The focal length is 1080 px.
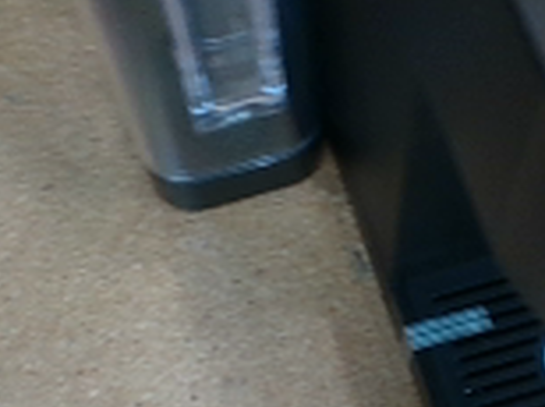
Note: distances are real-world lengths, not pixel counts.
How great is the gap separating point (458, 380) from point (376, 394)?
0.041 meters

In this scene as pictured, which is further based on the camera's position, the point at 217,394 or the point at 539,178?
the point at 217,394

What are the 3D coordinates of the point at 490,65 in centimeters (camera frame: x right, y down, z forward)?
(4.1, -2.6, 20.7)

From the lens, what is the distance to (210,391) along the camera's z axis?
1.430 feet

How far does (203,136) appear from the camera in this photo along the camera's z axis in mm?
415

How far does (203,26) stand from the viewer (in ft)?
0.898

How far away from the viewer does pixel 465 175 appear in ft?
0.821

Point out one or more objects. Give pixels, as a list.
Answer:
- clear water tank (185, 5)

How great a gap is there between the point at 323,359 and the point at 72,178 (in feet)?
0.450

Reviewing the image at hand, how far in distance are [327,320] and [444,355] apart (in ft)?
0.190

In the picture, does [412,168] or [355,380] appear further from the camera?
[355,380]

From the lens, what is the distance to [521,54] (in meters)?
0.186

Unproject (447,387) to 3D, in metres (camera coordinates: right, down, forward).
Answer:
(0.066, 0.069, 0.402)

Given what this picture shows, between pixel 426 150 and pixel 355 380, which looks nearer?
pixel 426 150

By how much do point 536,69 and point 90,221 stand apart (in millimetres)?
314

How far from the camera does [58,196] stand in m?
0.475

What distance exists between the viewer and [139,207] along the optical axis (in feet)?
1.543

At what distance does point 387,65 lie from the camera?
30.2 cm
